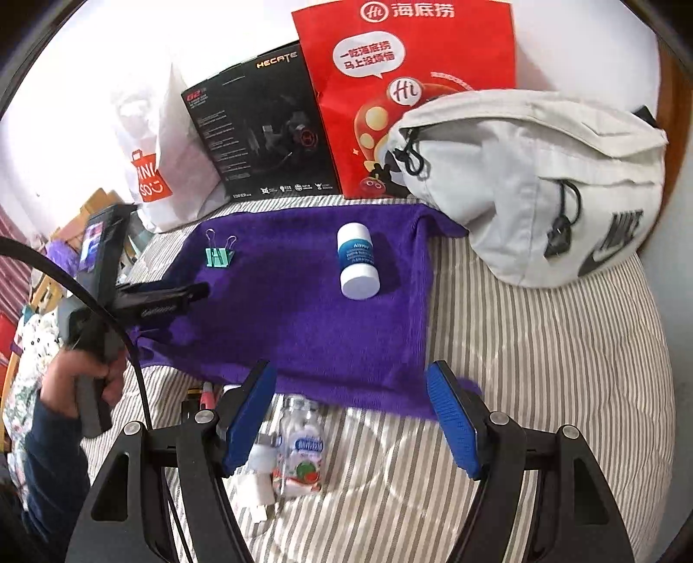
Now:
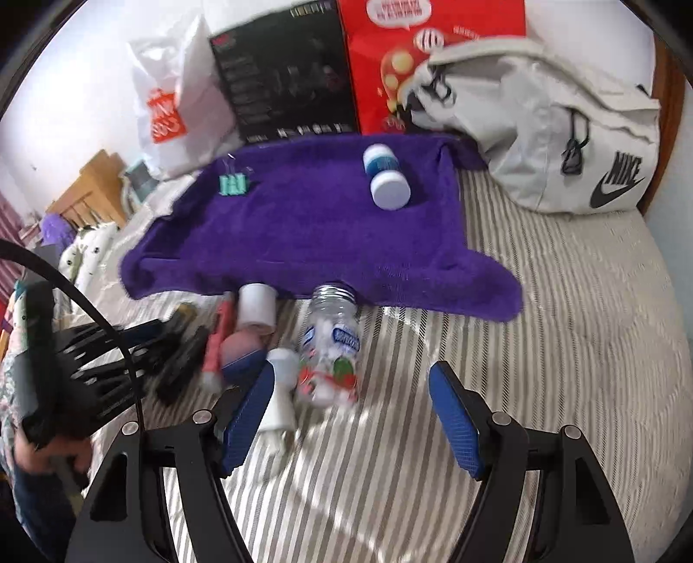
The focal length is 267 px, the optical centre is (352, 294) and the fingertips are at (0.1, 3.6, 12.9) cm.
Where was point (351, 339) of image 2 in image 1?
[313, 444]
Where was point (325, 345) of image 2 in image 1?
[290, 453]
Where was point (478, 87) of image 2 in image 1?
[457, 154]
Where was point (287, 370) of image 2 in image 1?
[265, 460]
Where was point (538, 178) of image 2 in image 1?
[519, 260]
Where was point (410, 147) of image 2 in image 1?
[387, 219]
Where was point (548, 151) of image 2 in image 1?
[532, 232]
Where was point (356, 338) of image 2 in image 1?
[319, 441]
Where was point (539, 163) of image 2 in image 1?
[521, 245]
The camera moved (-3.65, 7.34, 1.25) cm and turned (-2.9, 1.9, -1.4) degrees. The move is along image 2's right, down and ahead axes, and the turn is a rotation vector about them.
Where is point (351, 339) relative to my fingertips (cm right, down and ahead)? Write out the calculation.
Same point in image 1: (313, 444)
Lens distortion: too large to triangulate
Depth by eye: about 16.1 cm
Right of the camera = (x - centre x) * depth / focal length = (351 - 352) * 16.1 / 267 = -0.1 cm
Down from the camera = (y - centre y) * depth / focal length = (339 - 294) * 16.1 / 267 = 2.7 cm
Offset = (right, down, depth) - fingertips = (-0.1, 2.7, 16.1) - (0.1, 3.6, 12.9) = (-0.2, -0.9, 3.2) cm
Between the fingers? no
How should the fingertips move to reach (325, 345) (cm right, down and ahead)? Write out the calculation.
Same point in image 1: (290, 453)
Lens distortion: too large to triangulate
Depth by eye: about 15.1 cm
Right of the camera = (x - centre x) * depth / focal length = (325 - 352) * 15.1 / 267 = -1.5 cm
Down from the camera = (y - centre y) * depth / focal length = (345 - 294) * 15.1 / 267 = 2.9 cm
Offset = (right, down, depth) - fingertips = (-1.5, 2.9, 15.1) - (0.1, 3.6, 12.9) = (-1.6, -0.7, 2.2) cm
Between the fingers? no
